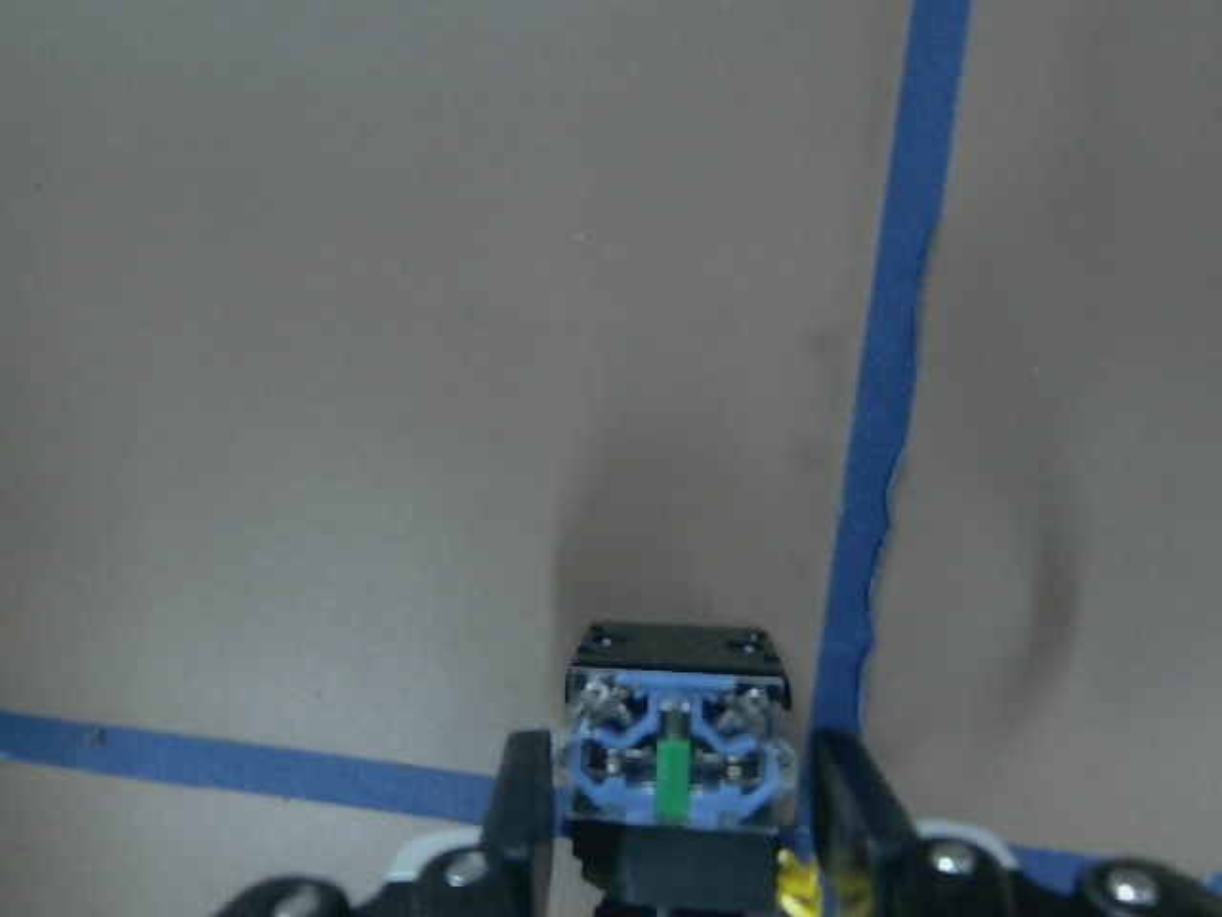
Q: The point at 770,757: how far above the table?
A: around 0.030 m
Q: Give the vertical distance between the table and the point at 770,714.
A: around 0.029 m
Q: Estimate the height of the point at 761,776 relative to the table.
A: around 0.030 m
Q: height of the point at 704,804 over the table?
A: around 0.031 m
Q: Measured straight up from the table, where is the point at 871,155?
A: around 0.000 m
